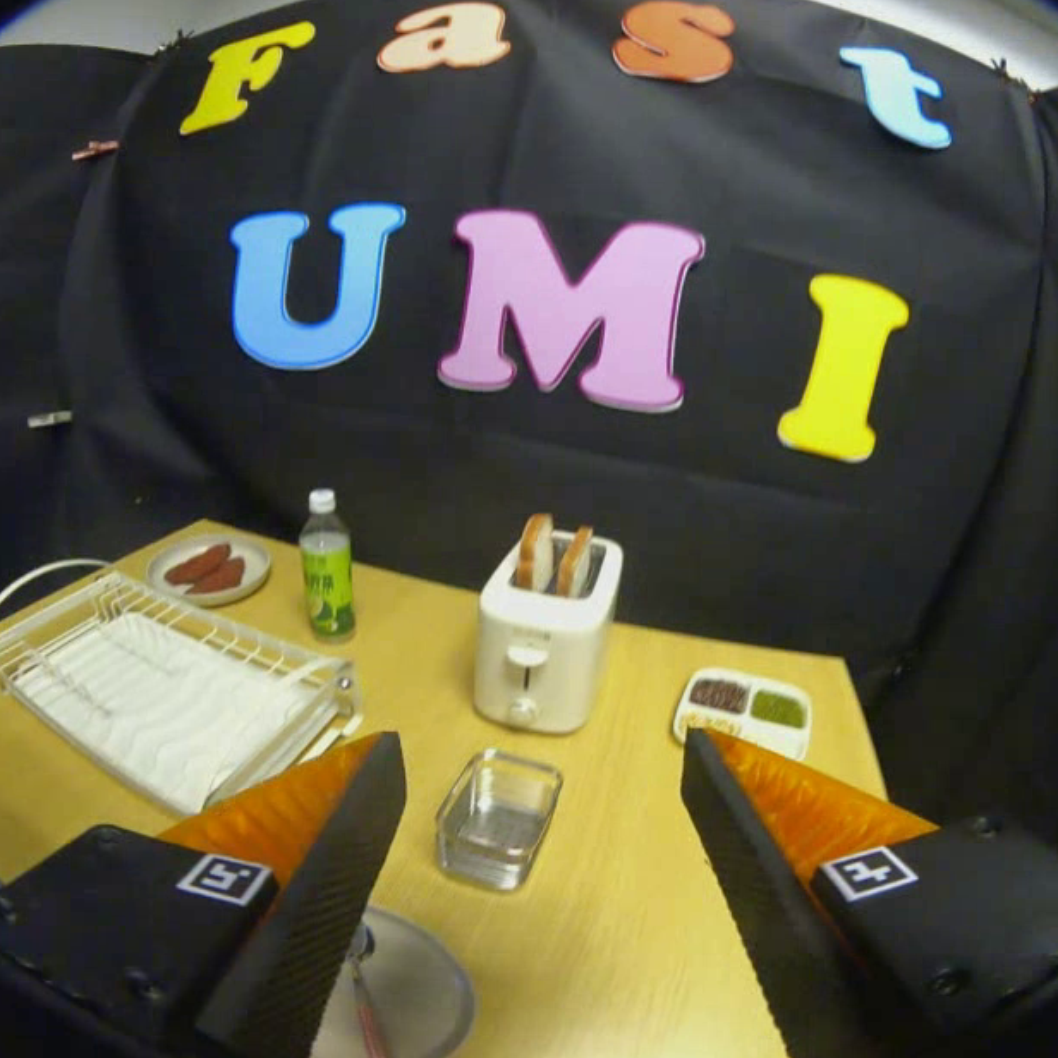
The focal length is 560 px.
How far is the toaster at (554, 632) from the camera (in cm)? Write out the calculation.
Real span: about 11.6 cm
Edge pixels: (480, 618), (605, 642)
Span in pixels = sqrt((605 - 480)^2 + (642 - 618)^2) = 127 px
Distance from the camera = focal length * real span / span in pixels = 560 * 11.6 / 127 = 51.1 cm
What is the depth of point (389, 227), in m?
0.714
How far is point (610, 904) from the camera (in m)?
0.326
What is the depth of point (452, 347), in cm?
78.3
